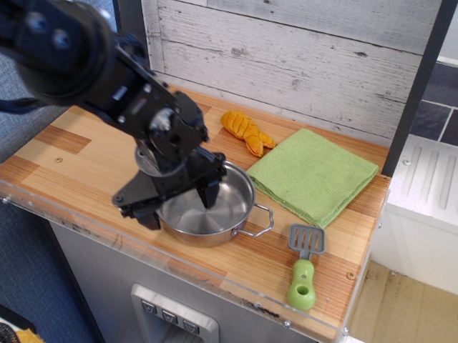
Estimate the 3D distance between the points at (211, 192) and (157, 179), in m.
0.08
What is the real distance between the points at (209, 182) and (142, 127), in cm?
13.9
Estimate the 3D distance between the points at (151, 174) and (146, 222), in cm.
8.1
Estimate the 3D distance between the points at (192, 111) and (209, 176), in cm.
9.3
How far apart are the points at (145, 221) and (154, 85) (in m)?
0.18
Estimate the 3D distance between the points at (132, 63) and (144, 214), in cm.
17.7
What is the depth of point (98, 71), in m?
0.19
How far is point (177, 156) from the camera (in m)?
0.30
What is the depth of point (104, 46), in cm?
19.0
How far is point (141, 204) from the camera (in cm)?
37.3
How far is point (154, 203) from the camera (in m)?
0.39
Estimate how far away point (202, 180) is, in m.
0.39
